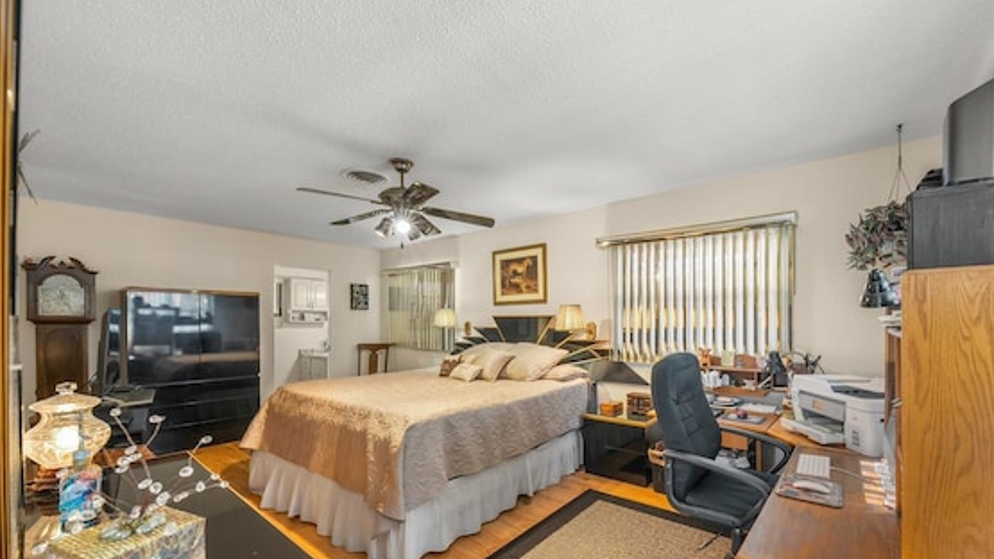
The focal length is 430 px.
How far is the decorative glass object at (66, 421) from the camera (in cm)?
119.6
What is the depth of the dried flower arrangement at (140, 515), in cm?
62.3
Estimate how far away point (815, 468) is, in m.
1.777
